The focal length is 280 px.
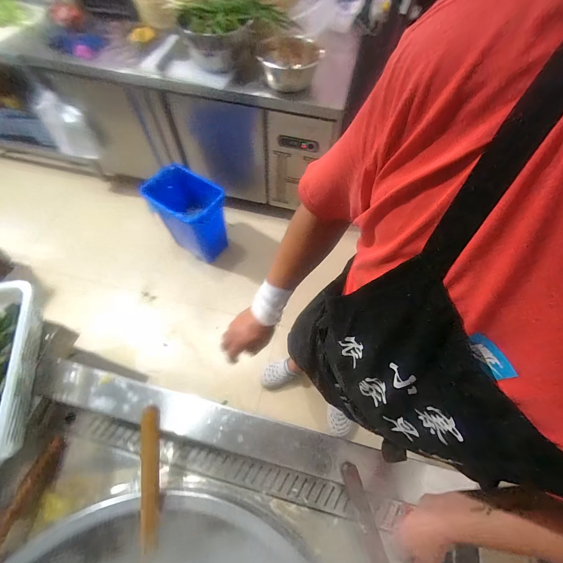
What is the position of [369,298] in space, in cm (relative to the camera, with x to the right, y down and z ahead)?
(8.9, 1.7, 28.7)

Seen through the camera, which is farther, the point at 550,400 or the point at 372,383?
the point at 372,383

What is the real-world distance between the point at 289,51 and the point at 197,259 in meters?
1.069

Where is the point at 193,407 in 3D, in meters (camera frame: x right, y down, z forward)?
(-0.197, 0.280, 0.633)

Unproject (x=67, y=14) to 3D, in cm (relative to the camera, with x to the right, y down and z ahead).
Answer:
(-117.9, -147.3, 156.3)

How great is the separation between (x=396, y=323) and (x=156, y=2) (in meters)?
1.652

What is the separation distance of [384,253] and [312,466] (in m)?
0.523

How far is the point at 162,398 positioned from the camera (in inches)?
25.29

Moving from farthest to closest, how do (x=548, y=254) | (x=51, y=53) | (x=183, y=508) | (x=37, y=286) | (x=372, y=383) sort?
(x=37, y=286) > (x=51, y=53) > (x=183, y=508) > (x=372, y=383) > (x=548, y=254)

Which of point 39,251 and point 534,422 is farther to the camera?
point 39,251

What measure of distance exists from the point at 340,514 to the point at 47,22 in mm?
2364

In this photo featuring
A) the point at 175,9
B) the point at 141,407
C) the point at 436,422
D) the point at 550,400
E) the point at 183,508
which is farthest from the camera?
the point at 175,9

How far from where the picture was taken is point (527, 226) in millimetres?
167

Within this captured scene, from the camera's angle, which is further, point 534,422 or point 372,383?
point 372,383

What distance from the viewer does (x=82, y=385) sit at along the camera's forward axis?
0.628 meters

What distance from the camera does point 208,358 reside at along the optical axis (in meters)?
1.432

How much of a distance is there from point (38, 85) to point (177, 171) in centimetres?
81.3

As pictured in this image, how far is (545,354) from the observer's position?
18.5 cm

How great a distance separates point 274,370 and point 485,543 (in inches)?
39.03

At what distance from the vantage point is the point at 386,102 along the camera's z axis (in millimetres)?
219

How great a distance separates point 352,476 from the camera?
22.16 inches

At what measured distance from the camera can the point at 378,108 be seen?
0.755 ft

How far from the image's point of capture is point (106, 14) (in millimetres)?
1486
